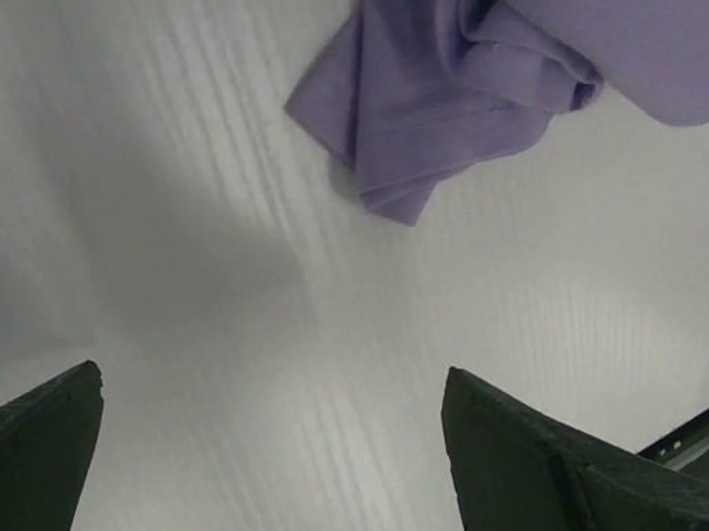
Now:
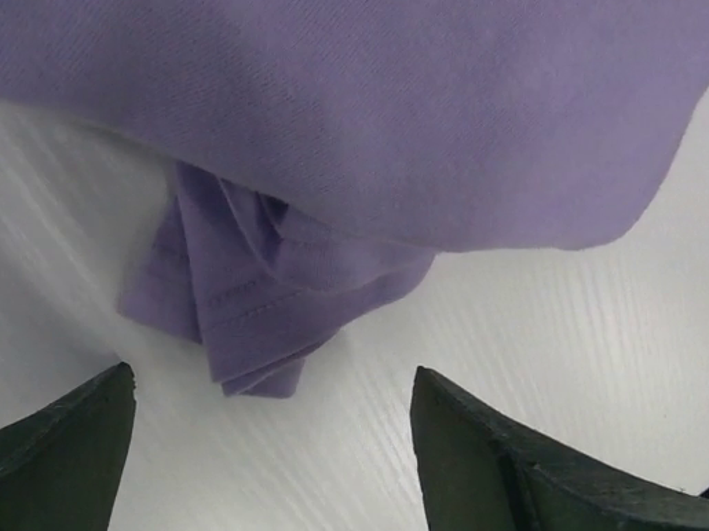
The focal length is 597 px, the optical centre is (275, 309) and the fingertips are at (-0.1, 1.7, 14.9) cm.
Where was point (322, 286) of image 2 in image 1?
[495, 94]
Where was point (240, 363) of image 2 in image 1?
[385, 176]
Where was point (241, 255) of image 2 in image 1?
[415, 70]
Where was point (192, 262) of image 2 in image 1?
[363, 74]
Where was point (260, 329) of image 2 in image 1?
[413, 146]
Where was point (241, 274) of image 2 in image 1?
[408, 91]
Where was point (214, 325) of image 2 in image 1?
[374, 136]
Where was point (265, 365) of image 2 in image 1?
[405, 180]
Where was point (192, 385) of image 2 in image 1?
[328, 199]
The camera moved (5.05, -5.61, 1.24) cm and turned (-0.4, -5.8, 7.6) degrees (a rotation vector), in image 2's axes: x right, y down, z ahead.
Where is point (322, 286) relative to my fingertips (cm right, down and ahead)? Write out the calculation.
In image 1: (495, 94)
Lens distortion: small
Without the rotation = (495, 94) rotated by (0.4, 5.8, -7.6) degrees = (534, 48)
Parallax in y = 48 - 286 = -238 px
Pixels from centre = 48 - 309 = -261 px
Depth = (focal length · move down - pixels from centre · move ahead) / parallax = (597 · (-5.61) - (-261) · 1.24) / (-238) = (-3349.17 - (-323.64)) / (-238) = -3025.53 / (-238) = 12.7 cm
Right of the camera = (x - centre x) · depth / focal length = (322 - 275) · 12.7 / 597 = 1.0 cm
Down from the camera = (y - centre y) · depth / focal length = (286 - 309) · 12.7 / 597 = -0.5 cm
Offset = (right, down, depth) - fingertips = (1.0, -0.5, 12.7) - (-0.1, 1.7, 14.9) = (1.1, -2.2, -2.2) cm
Between the fingers? no
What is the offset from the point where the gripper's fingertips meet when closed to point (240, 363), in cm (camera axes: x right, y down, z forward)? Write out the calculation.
In image 1: (385, 176)
Lens distortion: small
Without the rotation = (385, 176) rotated by (0.4, 5.8, -7.6) degrees = (429, 151)
Parallax in y = 151 - 363 = -212 px
Pixels from centre = 151 - 309 = -158 px
Depth = (focal length · move down - pixels from centre · move ahead) / parallax = (597 · (-5.61) - (-158) · 1.24) / (-212) = (-3349.17 - (-195.92)) / (-212) = -3153.25 / (-212) = 14.9 cm
Right of the camera = (x - centre x) · depth / focal length = (240 - 275) · 14.9 / 597 = -0.9 cm
Down from the camera = (y - centre y) · depth / focal length = (363 - 309) · 14.9 / 597 = 1.3 cm
Offset = (right, down, depth) - fingertips = (-0.9, 1.3, 14.9) - (-0.1, 1.7, 14.9) = (-0.8, -0.4, 0.0) cm
Between the fingers? yes
